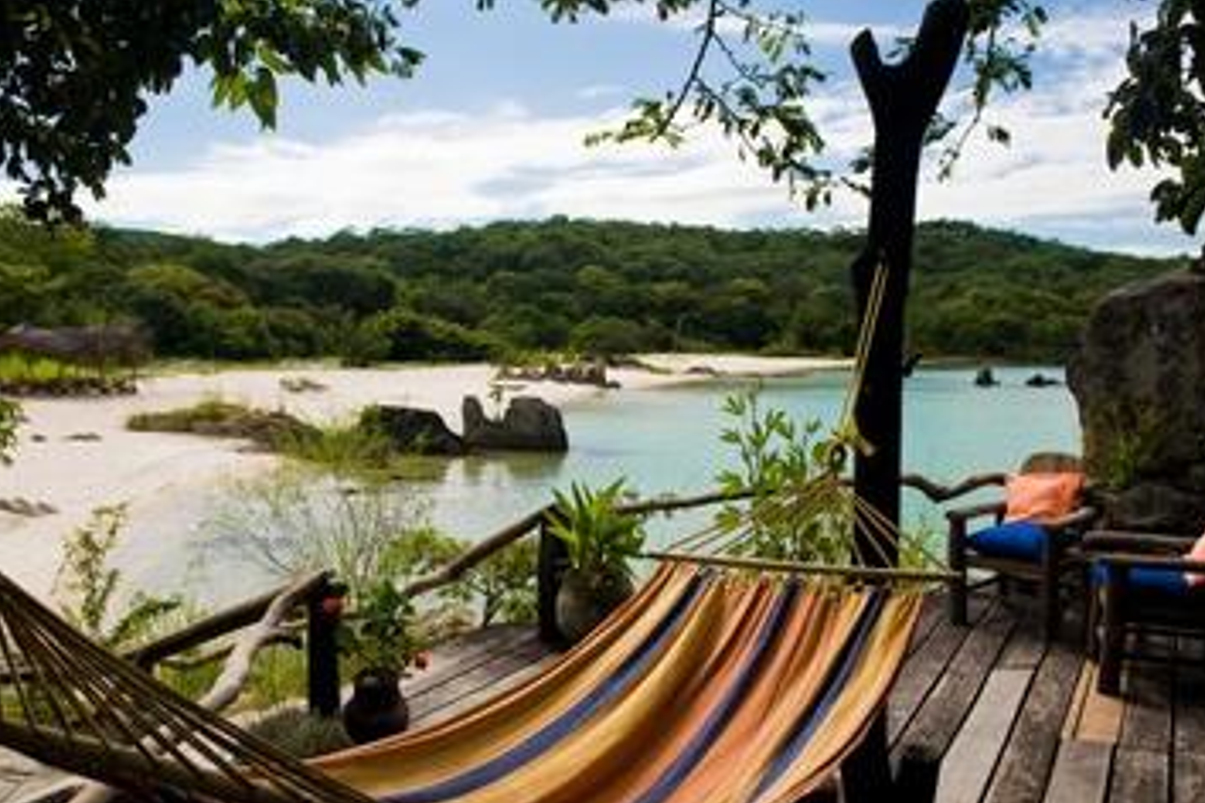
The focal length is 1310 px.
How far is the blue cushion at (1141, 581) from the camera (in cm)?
432.0
